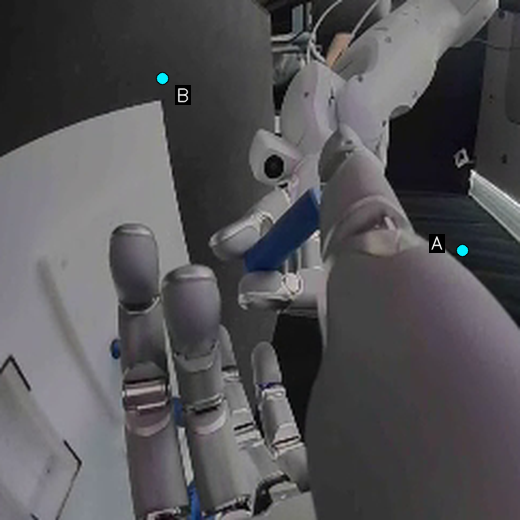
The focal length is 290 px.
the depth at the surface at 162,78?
Roughly 0.27 m.

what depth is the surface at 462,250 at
Approximately 1.51 m.

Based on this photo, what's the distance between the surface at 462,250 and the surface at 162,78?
roughly 1.84 m

